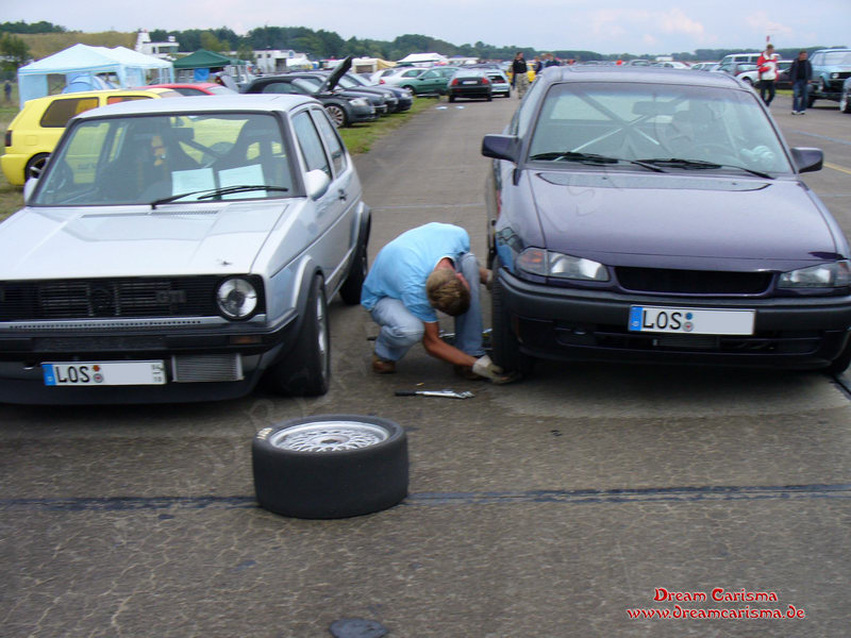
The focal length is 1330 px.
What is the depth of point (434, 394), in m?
6.23
